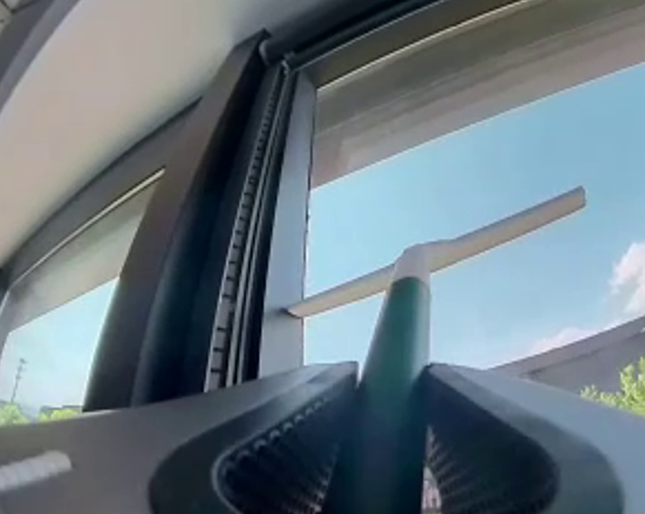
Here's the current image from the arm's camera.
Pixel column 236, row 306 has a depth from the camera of 9.7 inches.
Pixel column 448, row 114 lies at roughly 16.0 inches from the camera.
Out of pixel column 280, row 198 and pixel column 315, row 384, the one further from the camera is pixel column 280, row 198.
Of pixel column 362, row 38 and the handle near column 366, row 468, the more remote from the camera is pixel column 362, row 38.
